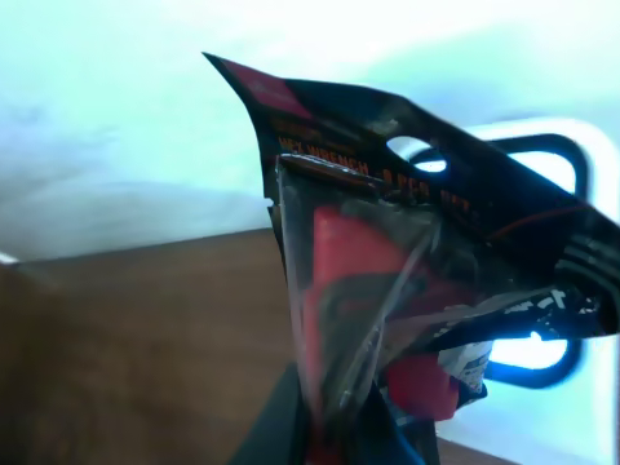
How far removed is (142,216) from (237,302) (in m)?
0.14

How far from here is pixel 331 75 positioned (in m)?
0.19

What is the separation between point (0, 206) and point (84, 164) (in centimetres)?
21.7

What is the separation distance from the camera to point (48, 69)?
0.23 metres

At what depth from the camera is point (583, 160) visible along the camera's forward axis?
0.13m

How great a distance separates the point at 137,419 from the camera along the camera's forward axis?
34.3 cm

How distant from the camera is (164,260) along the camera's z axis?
1.428 ft

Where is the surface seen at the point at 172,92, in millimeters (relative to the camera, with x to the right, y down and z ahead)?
(-75, -77, 230)

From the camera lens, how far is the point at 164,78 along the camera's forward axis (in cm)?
22.0

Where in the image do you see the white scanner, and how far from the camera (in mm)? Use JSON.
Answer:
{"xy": [592, 168], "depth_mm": 131}

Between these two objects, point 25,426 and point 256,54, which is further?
point 25,426

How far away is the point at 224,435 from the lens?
0.28 metres

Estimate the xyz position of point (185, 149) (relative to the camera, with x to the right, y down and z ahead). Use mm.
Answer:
(-82, -55, 280)

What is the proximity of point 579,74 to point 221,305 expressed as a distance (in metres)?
0.29

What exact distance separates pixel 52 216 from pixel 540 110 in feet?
1.56

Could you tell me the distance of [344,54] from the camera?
0.18m

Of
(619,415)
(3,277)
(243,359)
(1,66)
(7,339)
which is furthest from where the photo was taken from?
(3,277)

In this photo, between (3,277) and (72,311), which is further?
(3,277)

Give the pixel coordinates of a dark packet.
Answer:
(432, 258)
